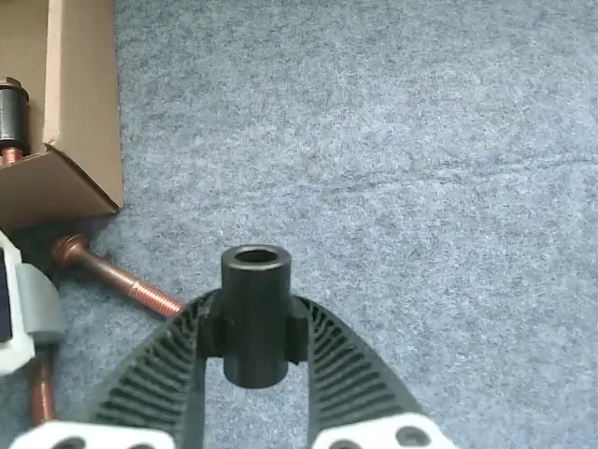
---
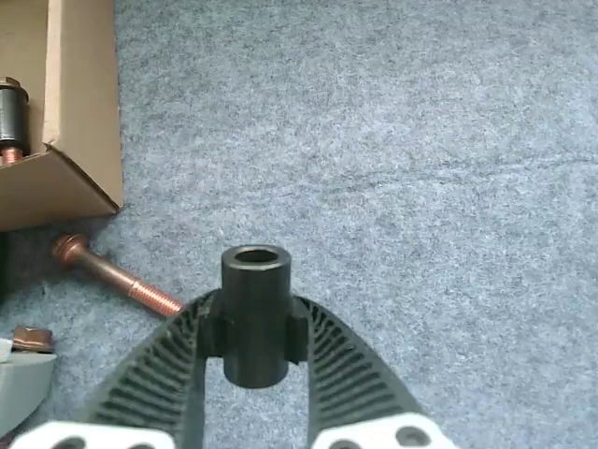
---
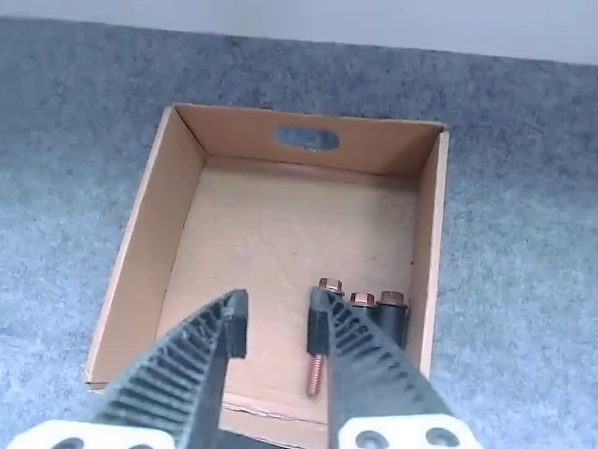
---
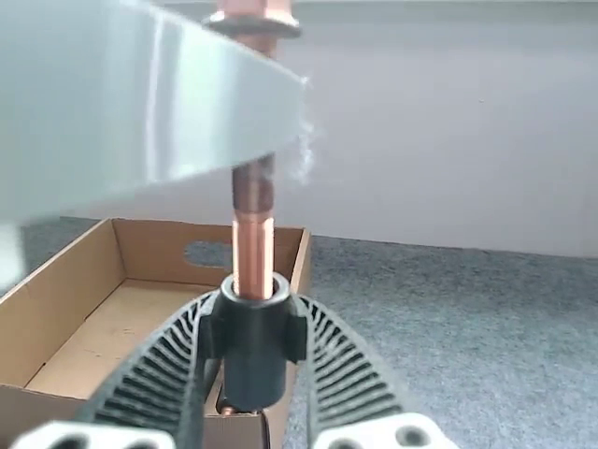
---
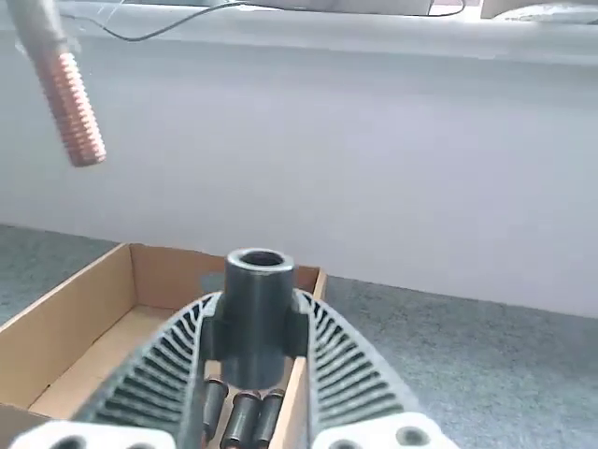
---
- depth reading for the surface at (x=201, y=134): 46.1cm
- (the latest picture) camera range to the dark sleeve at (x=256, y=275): 11.0cm
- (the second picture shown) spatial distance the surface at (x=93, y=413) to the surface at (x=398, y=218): 17.1cm
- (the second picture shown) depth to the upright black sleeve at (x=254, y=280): 10.8cm
